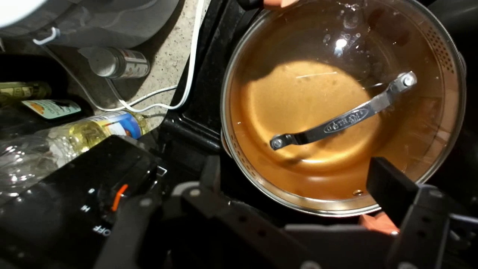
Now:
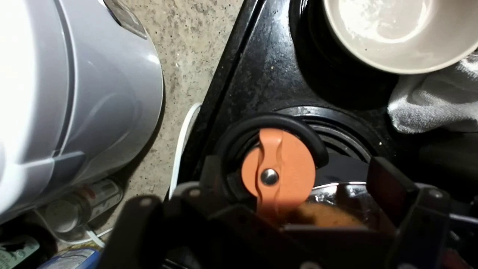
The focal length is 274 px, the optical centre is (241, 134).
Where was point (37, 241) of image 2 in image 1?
[79, 106]
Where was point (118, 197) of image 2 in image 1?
[146, 68]
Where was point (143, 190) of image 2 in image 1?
[167, 66]
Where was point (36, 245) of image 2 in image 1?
[78, 108]
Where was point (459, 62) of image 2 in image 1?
out of view
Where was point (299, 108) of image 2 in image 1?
out of view
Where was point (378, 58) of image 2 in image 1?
out of view
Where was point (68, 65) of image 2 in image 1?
out of view
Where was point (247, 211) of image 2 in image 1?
on the gripper
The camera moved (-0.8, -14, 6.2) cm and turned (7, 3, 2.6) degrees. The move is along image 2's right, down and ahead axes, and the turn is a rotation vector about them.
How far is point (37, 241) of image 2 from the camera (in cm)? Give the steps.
Match in image 1: (79, 106)
Lens distortion: small
Without the rotation = (79, 106) rotated by (-7, -3, -2.6) degrees = (59, 147)
Shift in y = 147 − 241 = -94 px
Pixels from centre = 147 − 134 = 13 px
Depth = (focal length × move down − pixels from centre × move ahead) ÷ shift = (274 × (-14) − 13 × 6.2) ÷ (-94) = (-3836 − 80.6) ÷ (-94) = -3916.6 ÷ (-94) = 41.7 cm
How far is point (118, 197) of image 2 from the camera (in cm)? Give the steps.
Match in image 1: (146, 68)
Lens distortion: small
Without the rotation = (146, 68) rotated by (-7, -3, -2.6) degrees = (130, 106)
Shift in y = 106 − 197 = -91 px
Pixels from centre = 106 − 134 = -28 px
Depth = (focal length × move down − pixels from centre × move ahead) ÷ shift = (274 × (-14) − (-28) × 6.2) ÷ (-91) = (-3836 − (-173.6)) ÷ (-91) = -3662.4 ÷ (-91) = 40.2 cm
